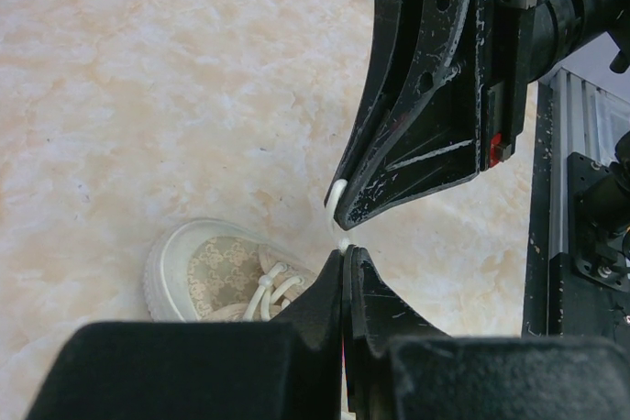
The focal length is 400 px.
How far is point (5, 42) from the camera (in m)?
0.37
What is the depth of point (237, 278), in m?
0.29
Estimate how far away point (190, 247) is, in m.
0.27
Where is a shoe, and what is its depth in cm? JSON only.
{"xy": [221, 275], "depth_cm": 28.0}
